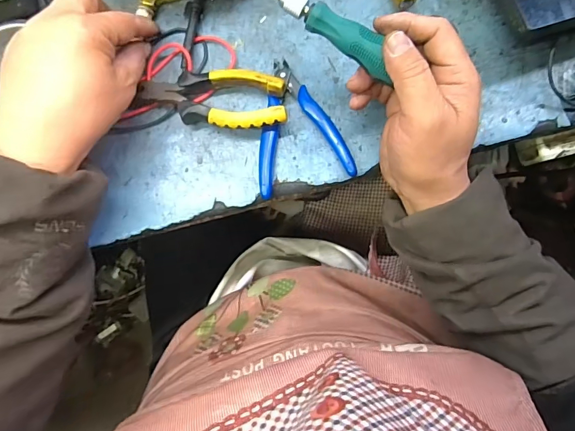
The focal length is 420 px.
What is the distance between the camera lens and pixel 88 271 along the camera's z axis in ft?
1.14

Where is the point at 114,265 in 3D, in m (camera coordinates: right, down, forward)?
(-0.417, 0.112, 1.107)

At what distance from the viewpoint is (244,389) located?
0.917ft

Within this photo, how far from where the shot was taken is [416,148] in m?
0.27

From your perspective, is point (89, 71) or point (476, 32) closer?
point (89, 71)

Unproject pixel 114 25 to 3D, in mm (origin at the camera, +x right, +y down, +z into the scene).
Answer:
(-126, -142, 308)

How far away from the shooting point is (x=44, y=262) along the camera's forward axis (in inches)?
12.02

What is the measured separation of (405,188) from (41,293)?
263 mm

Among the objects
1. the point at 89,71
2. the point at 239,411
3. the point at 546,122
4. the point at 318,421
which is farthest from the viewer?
the point at 546,122

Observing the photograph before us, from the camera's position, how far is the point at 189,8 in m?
0.38

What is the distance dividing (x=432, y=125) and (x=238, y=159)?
0.17 meters

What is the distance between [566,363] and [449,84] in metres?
0.22

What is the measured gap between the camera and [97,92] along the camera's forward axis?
0.983ft

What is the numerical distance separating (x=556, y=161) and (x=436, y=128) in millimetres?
1003

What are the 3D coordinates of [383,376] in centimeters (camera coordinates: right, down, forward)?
(6.2, 10.0, 27.4)

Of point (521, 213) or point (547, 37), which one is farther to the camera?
point (521, 213)

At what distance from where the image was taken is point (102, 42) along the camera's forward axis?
0.30m

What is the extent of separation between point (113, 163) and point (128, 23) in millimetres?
117

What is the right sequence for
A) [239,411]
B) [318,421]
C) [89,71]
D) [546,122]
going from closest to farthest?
[318,421] → [239,411] → [89,71] → [546,122]

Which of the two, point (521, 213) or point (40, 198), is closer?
point (40, 198)

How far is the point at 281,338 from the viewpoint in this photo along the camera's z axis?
1.149 ft

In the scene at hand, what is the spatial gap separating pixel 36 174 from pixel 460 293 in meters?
0.30

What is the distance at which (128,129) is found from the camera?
0.37 m
